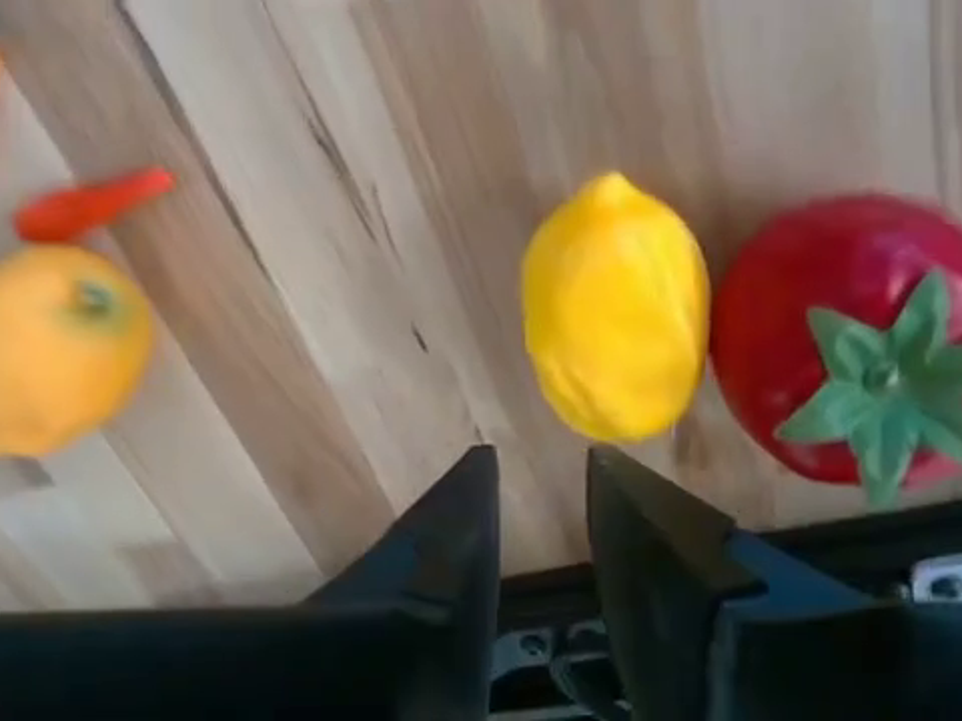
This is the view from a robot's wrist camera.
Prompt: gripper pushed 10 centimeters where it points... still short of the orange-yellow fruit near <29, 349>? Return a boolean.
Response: False

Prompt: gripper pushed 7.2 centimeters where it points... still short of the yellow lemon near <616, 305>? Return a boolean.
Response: False

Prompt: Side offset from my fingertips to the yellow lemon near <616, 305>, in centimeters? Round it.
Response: Around 2 centimeters right.

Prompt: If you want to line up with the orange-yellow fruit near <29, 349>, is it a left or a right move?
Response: I'd say left.

